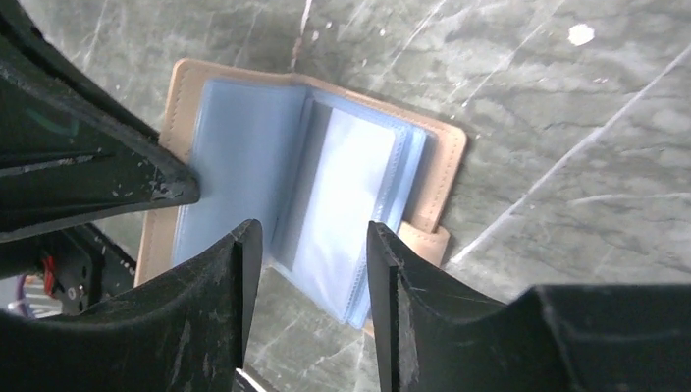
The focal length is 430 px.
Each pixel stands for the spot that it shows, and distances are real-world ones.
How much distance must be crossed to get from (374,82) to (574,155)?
0.280ft

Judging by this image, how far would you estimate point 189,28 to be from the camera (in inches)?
9.69

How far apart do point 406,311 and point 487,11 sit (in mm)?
131

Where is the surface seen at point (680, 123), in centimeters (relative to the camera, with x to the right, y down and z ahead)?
(10.5, -2.3, 13.6)

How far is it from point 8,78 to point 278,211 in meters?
0.121

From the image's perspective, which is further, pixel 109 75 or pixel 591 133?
pixel 109 75

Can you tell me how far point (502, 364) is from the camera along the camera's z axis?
43mm

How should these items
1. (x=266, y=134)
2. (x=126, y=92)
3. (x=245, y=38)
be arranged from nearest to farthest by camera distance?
(x=266, y=134)
(x=245, y=38)
(x=126, y=92)

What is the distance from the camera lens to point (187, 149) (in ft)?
0.584

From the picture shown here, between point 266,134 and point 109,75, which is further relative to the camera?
point 109,75

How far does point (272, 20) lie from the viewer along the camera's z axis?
213 millimetres

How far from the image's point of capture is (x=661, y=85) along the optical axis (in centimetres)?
13.7

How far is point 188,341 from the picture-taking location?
75 millimetres

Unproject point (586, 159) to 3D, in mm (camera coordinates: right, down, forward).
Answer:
(84, -13, 151)

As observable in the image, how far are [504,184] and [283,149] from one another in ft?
0.324

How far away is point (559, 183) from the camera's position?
0.513 ft

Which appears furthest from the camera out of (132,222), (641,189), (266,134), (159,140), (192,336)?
(132,222)

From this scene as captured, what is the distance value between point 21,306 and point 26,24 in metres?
0.396

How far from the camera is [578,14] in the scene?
14.5 centimetres

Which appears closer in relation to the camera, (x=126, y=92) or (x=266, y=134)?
(x=266, y=134)

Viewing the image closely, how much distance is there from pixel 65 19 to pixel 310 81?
248 mm

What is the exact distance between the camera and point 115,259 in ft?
1.069

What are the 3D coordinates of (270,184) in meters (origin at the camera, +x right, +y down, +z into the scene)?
(-0.036, -0.006, 0.205)
